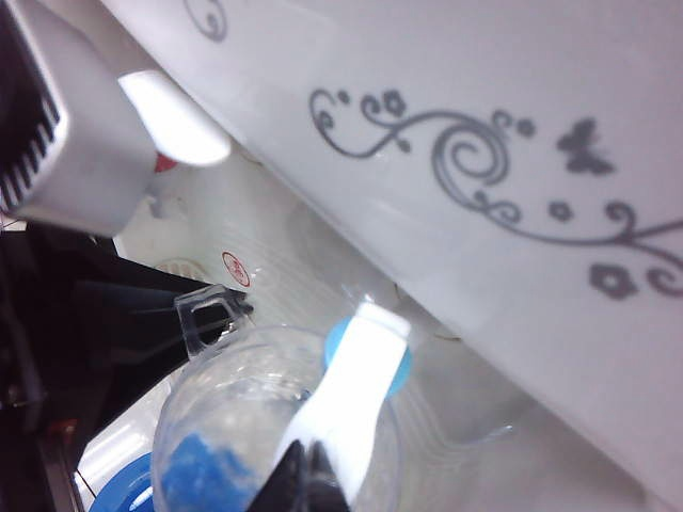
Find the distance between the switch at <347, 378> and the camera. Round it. 0.10 m
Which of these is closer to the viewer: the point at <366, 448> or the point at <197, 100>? the point at <366, 448>
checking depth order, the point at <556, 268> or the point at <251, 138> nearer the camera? the point at <556, 268>
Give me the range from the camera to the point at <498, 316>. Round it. 0.09 m
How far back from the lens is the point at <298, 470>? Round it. 0.09 m
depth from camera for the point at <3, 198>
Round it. 0.09 m
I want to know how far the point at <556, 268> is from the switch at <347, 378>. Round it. 0.05 m
